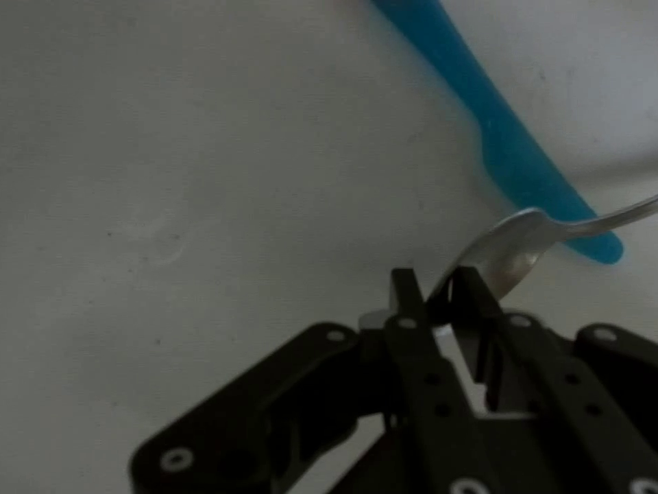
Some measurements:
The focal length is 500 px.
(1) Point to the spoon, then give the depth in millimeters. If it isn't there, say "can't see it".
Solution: x=534, y=233, 191mm
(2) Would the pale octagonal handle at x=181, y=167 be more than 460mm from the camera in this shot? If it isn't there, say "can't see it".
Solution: can't see it
